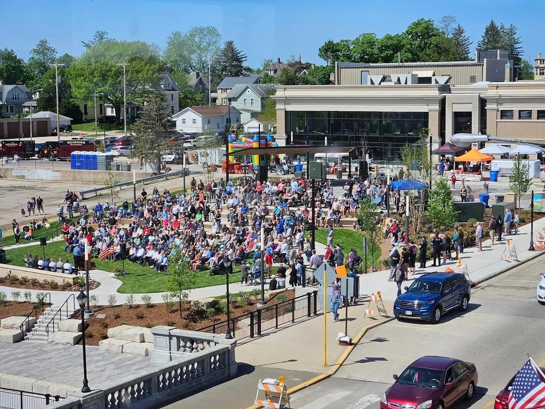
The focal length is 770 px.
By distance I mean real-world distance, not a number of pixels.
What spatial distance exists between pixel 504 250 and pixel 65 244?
25.8 metres

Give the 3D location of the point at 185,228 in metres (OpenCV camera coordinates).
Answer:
(-4.79, 1.32, 42.28)

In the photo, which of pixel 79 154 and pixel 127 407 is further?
pixel 79 154

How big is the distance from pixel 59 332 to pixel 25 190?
4802cm

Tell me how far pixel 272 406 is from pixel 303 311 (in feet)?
31.0

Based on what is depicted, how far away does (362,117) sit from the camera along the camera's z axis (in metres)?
74.0

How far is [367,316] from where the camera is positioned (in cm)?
2545

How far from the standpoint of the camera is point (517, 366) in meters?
19.8

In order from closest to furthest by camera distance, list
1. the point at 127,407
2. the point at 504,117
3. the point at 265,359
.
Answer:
the point at 127,407, the point at 265,359, the point at 504,117

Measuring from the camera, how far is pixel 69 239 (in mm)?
44656

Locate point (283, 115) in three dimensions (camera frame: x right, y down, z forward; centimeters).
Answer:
(108, -903, 7831)

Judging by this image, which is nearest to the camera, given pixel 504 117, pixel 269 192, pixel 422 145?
pixel 269 192

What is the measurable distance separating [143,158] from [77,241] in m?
30.1

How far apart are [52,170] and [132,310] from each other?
172ft

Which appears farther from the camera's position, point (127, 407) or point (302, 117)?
point (302, 117)

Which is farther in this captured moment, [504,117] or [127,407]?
[504,117]

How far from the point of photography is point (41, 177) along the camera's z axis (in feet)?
258

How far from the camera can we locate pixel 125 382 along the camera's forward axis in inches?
658

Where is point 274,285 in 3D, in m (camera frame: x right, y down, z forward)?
(0.08, 3.14, 29.77)

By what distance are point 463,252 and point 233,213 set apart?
1441 cm

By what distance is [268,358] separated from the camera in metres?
21.5

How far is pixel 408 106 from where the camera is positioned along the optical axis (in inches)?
2795

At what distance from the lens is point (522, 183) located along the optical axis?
43.9 m
